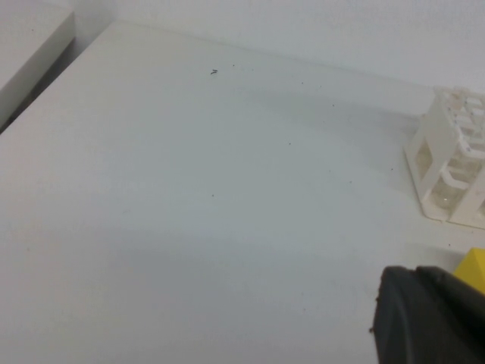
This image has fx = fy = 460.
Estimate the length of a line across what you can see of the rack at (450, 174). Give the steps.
Actual size ≈ 12.9 cm
Edge pixels: (444, 88), (444, 221)
Size in pixels = 221 - 88 = 133 px
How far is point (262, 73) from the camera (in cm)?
59.0
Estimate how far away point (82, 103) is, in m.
0.473
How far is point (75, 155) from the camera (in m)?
0.399
